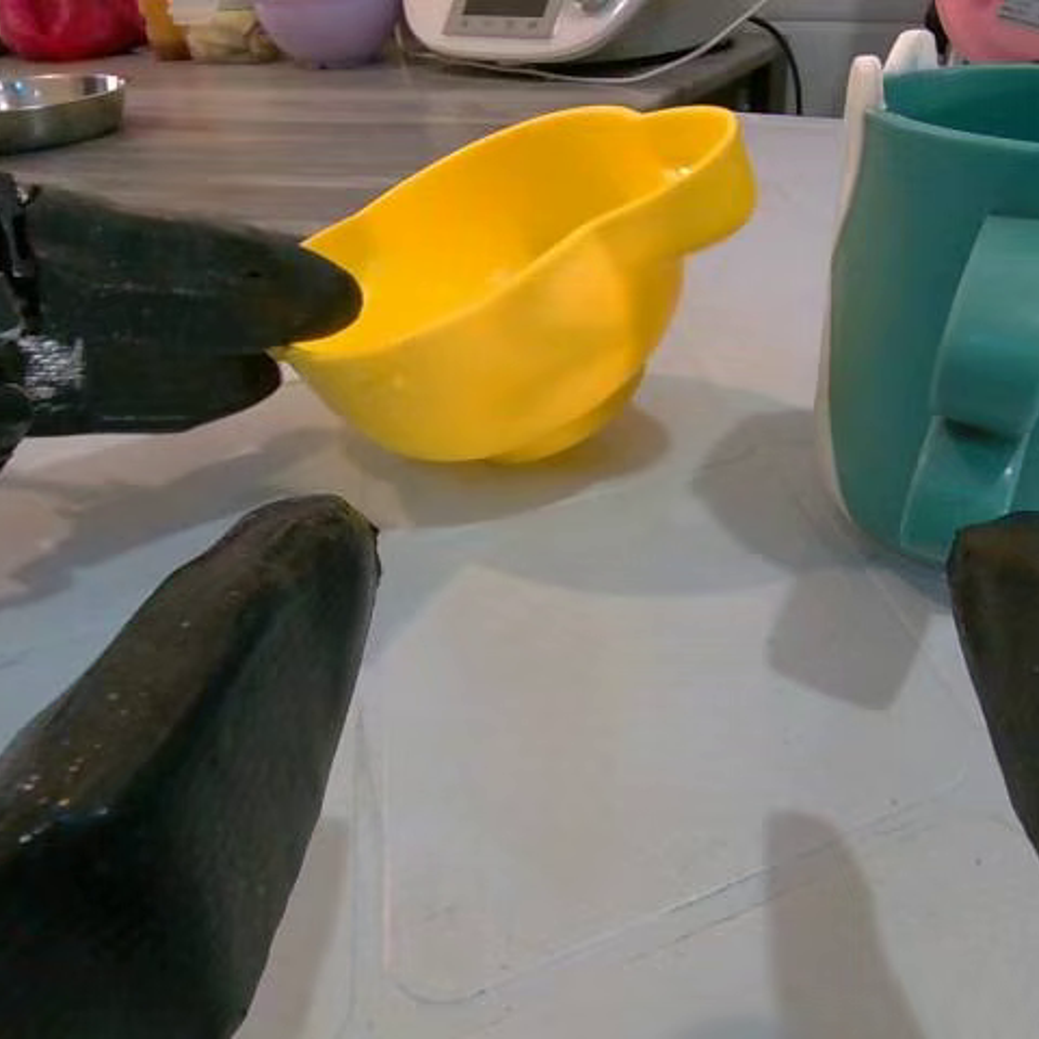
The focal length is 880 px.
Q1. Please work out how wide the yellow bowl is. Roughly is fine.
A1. approx. 11 centimeters

